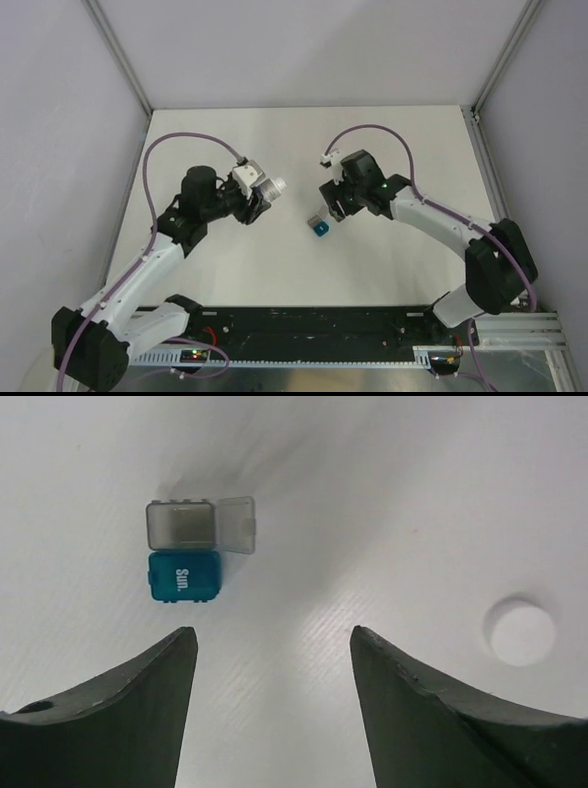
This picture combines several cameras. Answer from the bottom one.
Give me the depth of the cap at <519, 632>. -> 240 mm
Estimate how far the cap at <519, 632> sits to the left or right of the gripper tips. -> right by 154 mm
